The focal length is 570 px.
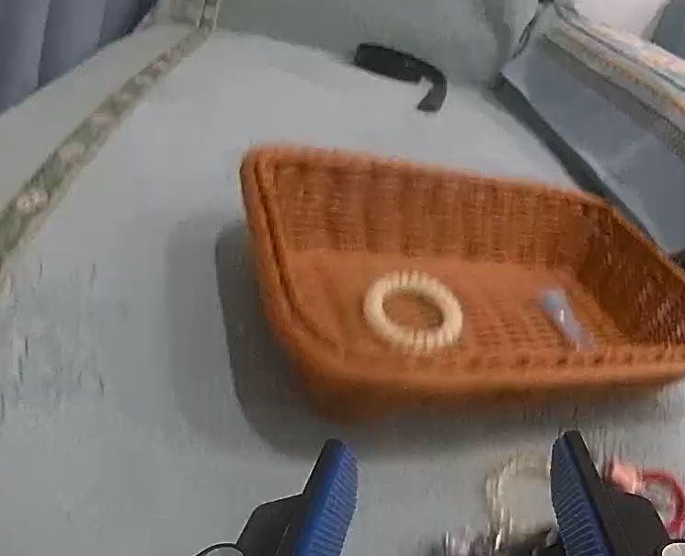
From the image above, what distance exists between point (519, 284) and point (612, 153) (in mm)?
457

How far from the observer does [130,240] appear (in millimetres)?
335

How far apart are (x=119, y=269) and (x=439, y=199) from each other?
20.9 cm

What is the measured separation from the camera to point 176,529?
190 millimetres

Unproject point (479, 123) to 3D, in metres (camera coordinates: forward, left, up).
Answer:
(0.836, -0.205, 0.242)

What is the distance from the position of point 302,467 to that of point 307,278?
0.124 meters

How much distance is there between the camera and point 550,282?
393 millimetres

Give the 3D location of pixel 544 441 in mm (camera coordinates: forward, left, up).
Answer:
(269, -102, -84)

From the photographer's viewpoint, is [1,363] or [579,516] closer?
[579,516]

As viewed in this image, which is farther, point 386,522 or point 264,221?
point 264,221

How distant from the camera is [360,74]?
3.004ft

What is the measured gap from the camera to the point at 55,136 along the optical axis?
449 millimetres

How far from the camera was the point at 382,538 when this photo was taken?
0.673 feet

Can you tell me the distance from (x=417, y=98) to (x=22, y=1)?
609mm

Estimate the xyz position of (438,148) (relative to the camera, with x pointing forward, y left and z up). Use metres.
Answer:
(0.641, -0.108, 0.152)

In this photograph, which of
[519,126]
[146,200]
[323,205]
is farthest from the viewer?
[519,126]

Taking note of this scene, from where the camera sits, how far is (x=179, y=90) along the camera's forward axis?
61.1 centimetres

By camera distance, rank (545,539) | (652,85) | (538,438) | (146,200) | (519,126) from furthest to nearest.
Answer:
(519,126) → (652,85) → (146,200) → (538,438) → (545,539)

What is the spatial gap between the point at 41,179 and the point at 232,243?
16.7 cm

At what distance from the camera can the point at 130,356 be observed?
25.8cm

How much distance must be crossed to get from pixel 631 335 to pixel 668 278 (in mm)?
49

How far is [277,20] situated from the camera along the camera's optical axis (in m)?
1.044

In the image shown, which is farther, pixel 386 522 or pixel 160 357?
pixel 160 357
